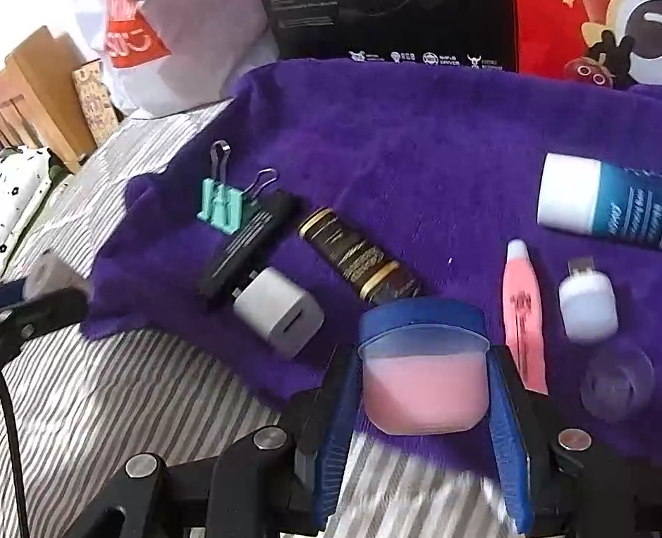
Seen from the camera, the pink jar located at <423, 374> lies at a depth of 4in.
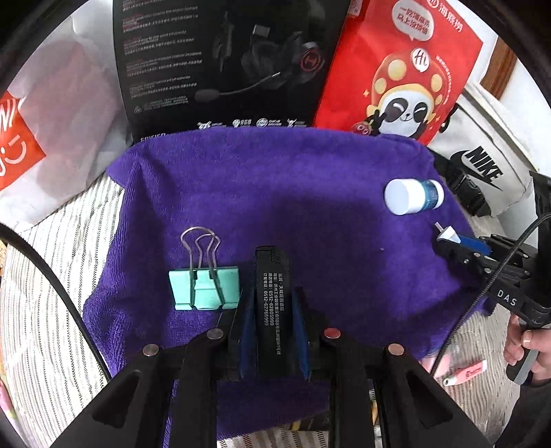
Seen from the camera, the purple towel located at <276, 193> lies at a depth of 7in.
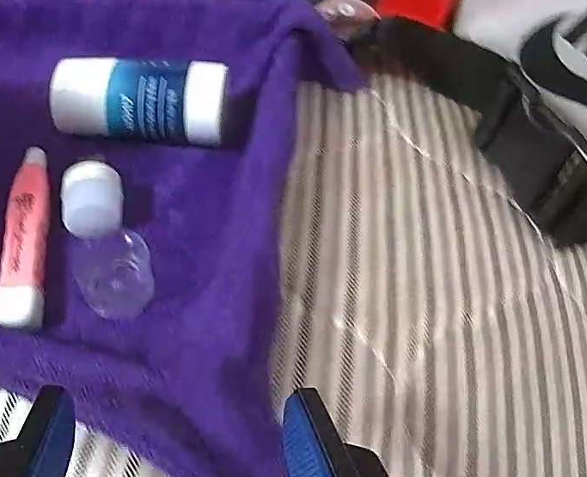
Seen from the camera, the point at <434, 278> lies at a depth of 8in.
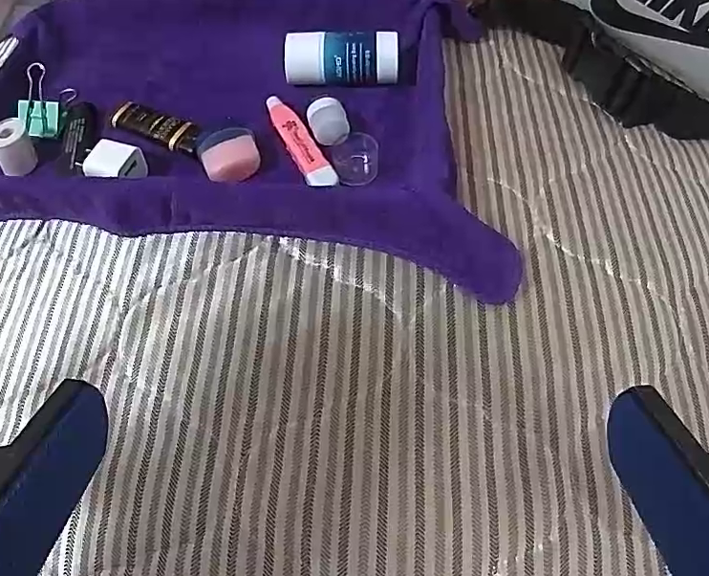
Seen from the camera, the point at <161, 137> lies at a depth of 14in.
